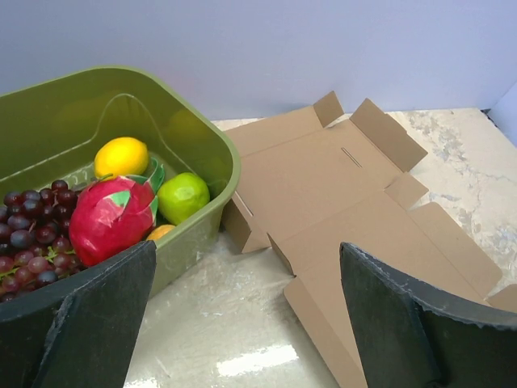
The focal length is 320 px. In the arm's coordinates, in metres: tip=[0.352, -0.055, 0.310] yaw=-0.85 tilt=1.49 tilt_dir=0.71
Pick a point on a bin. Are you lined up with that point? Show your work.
Bin: pixel (56, 123)
Where the gripper would land, going straight down: (220, 363)
Gap right in the picture ≈ -0.244 m
Gap up in the picture ≈ 0.263 m
Picture right, in the arm's axes = (cos(yaw), sin(yaw)) = (cos(-0.85), sin(-0.85)) = (0.660, -0.751)
Picture up, in the arm's axes = (-sin(yaw), cos(yaw)) = (0.751, 0.660)
Move = gap right · picture right + gap up · picture up = -0.244 · (0.660, -0.751) + 0.263 · (0.751, 0.660) = (0.036, 0.357) m
Goal = tip + move = (0.352, -0.055) + (0.036, 0.357) = (0.388, 0.302) m
Length of the move = √(0.036² + 0.357²) = 0.359 m
Lined up (within 0.02 m)? 0.359 ≥ 0.02, so no
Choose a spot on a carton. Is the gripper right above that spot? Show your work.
Carton: pixel (320, 187)
Where the gripper would land, going straight down: (220, 363)
Gap right in the picture ≈ 0.159 m
Gap up in the picture ≈ 0.292 m
Picture right, in the arm's axes = (cos(yaw), sin(yaw)) = (cos(-0.85), sin(-0.85)) = (0.660, -0.751)
Picture up, in the arm's axes = (-sin(yaw), cos(yaw)) = (0.751, 0.660)
Move = gap right · picture right + gap up · picture up = 0.159 · (0.660, -0.751) + 0.292 · (0.751, 0.660) = (0.324, 0.073) m
Goal = tip + move = (0.352, -0.055) + (0.324, 0.073) = (0.676, 0.018) m
Length of the move = √(0.324² + 0.073²) = 0.332 m
Lined up (within 0.02 m)? 0.332 ≥ 0.02, so no
